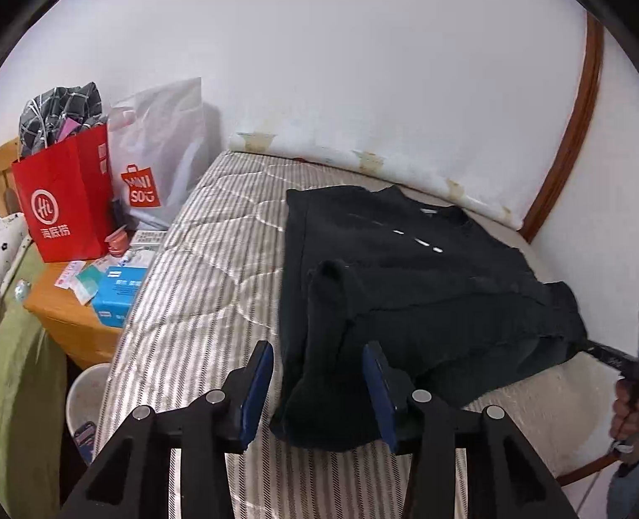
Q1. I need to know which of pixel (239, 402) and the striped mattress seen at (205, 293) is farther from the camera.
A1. striped mattress seen at (205, 293)

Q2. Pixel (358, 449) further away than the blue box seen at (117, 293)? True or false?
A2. False.

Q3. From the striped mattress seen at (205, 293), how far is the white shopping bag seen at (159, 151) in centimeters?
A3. 35.2

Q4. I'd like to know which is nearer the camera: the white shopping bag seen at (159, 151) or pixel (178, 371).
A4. pixel (178, 371)

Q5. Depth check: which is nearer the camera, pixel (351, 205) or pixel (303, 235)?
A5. pixel (303, 235)

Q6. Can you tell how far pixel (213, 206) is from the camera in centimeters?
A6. 33.5

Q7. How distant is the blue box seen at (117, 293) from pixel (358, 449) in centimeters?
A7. 38.6

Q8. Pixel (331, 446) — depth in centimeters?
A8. 13.9

